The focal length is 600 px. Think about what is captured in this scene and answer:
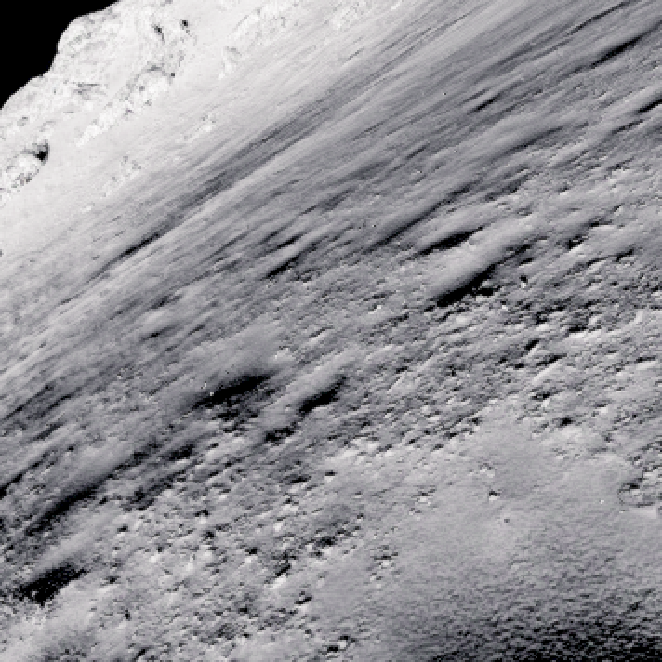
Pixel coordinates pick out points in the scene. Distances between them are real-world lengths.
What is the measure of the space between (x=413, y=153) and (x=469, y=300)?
214 inches

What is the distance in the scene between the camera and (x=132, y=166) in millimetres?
51776

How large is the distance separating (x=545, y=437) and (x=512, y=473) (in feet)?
0.80

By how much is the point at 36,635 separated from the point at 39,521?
70.3 inches

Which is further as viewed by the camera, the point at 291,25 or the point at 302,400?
the point at 291,25

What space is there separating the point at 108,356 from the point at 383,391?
7150 mm

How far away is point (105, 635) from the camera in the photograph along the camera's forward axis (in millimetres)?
3497

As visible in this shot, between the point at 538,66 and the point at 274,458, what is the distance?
8156mm

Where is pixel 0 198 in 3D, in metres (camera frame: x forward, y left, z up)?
(62.54, 30.36, 12.14)

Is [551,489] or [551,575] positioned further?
[551,489]

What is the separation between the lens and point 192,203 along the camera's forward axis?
2618cm

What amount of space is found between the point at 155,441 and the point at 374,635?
357cm

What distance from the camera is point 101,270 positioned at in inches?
1063

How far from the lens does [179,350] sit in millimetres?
7706

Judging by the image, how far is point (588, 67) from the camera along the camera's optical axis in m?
7.56

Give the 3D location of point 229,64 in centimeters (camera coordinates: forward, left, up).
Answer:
(5278, 785, 2177)

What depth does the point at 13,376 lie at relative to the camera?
53.7 feet

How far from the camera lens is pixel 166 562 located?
12.3ft

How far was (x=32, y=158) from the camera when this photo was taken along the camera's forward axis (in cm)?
6304

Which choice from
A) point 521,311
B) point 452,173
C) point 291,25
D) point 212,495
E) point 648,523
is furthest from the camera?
point 291,25

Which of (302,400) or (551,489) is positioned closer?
(551,489)

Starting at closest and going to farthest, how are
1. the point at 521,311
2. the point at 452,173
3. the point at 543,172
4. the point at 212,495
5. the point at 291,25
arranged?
the point at 521,311, the point at 212,495, the point at 543,172, the point at 452,173, the point at 291,25

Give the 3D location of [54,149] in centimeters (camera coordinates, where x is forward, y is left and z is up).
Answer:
(6465, 2634, 1739)
